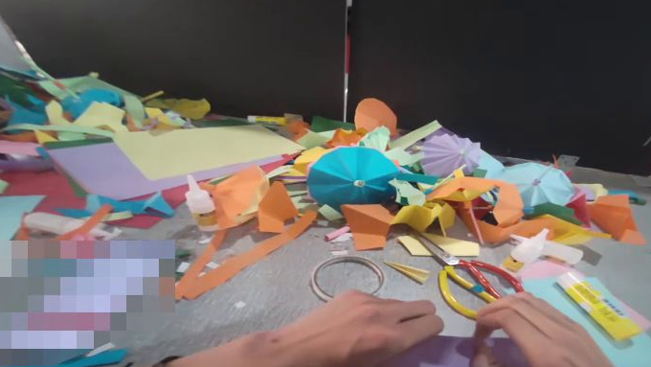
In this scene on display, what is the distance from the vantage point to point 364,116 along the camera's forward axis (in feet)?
2.372

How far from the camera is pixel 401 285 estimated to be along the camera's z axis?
0.341 m

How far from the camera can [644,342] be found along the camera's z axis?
24.7 cm

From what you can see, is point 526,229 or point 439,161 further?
point 439,161

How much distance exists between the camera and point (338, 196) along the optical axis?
1.504 feet

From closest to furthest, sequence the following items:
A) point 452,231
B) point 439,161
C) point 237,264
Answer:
point 237,264 → point 452,231 → point 439,161

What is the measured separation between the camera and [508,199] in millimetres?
413

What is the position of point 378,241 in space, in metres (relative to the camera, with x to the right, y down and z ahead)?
(0.073, 0.107, 0.417)

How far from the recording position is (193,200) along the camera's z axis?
42.3 cm

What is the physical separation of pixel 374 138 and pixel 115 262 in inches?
16.16

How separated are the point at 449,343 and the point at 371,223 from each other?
226 mm

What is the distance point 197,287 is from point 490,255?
376 mm

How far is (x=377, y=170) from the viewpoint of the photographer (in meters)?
0.464

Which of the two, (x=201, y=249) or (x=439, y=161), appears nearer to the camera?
(x=201, y=249)

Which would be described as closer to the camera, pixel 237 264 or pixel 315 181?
pixel 237 264

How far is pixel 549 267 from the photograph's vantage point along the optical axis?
0.362 metres

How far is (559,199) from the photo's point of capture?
0.481 m

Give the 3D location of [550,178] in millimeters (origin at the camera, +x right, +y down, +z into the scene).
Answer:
(395, -18, 497)

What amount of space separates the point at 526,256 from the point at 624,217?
296 mm

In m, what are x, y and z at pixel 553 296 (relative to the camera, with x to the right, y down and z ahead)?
(0.283, 0.184, 0.318)

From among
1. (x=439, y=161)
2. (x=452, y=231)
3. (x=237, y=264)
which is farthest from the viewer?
(x=439, y=161)

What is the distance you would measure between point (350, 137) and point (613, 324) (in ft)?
1.761

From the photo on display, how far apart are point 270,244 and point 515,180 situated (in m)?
0.431
